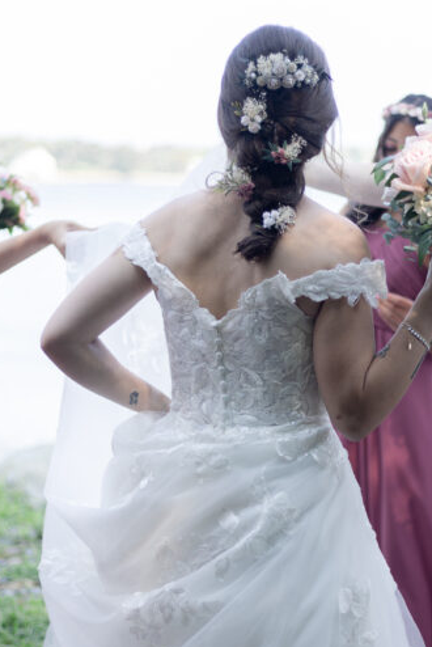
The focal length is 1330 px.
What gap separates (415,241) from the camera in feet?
9.96

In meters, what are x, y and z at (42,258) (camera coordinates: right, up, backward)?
(-3.12, 1.16, -24.35)

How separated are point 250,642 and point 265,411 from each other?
1.70ft

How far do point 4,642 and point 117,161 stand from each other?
43.6 ft

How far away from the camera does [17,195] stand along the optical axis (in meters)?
4.77

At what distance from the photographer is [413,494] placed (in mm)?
4630

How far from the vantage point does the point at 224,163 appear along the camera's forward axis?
11.9 ft

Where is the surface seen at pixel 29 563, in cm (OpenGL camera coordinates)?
(-105, -135, -746)

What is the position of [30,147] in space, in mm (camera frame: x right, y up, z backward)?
(-2420, 2297, -17804)

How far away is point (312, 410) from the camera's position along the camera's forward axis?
3031 millimetres

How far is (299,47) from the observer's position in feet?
9.44

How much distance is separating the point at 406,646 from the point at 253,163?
1148 millimetres

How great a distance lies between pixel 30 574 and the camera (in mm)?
7239

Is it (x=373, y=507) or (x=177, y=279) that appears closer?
(x=177, y=279)

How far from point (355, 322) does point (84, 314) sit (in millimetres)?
685

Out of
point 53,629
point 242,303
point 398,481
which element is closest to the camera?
point 242,303

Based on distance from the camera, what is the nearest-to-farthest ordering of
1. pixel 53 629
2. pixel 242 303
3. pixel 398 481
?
pixel 242 303
pixel 53 629
pixel 398 481

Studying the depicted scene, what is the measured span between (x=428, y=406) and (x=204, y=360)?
188cm

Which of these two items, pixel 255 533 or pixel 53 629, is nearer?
pixel 255 533

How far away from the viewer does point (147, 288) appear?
10.2 feet

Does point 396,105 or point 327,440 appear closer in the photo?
point 327,440

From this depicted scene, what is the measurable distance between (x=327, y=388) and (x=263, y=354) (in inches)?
6.4

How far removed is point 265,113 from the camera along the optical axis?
9.38 feet
